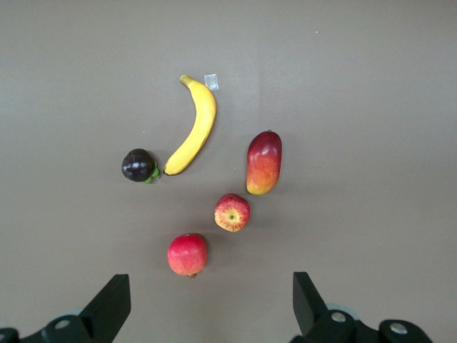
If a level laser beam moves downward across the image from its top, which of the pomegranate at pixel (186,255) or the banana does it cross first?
The banana.
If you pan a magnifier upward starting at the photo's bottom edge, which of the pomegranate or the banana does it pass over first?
The pomegranate.
